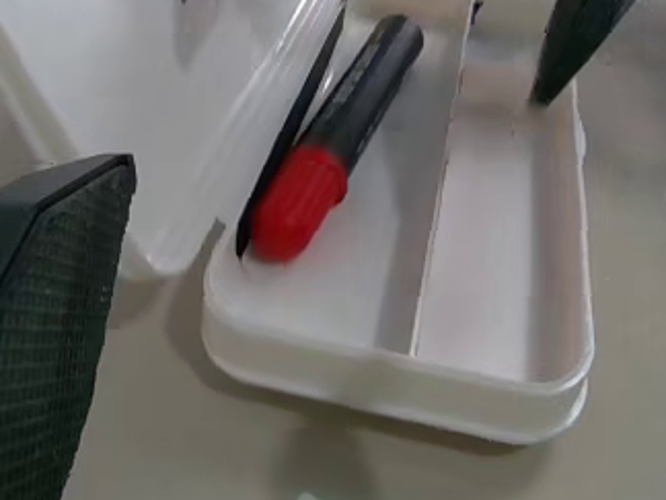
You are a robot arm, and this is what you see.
Which side of the image has the case located at 434,307 in it, left or right? Answer: right
In a horizontally flipped, selfie-style version of this photo, is the case located at 434,307 on the left or right? Answer: left
